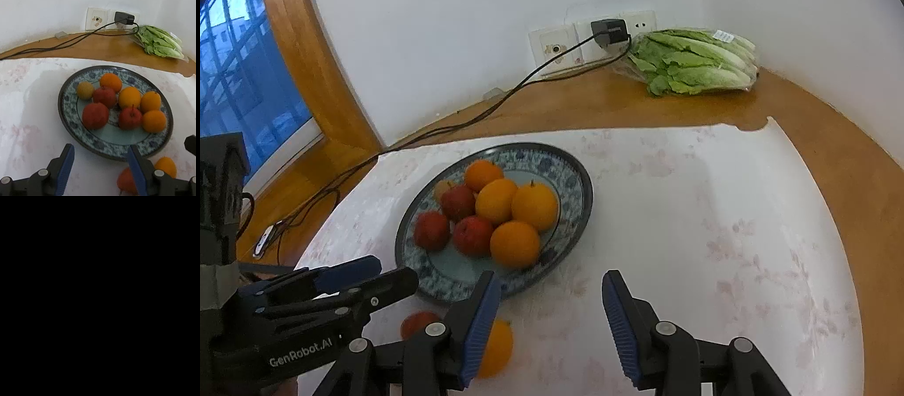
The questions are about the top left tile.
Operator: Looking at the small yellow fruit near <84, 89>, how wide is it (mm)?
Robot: 23 mm
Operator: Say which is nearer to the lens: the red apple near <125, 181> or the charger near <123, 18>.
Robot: the red apple
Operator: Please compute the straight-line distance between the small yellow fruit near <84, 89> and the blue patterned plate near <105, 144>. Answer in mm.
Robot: 78 mm
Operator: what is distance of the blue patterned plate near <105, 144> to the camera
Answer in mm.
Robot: 155 mm
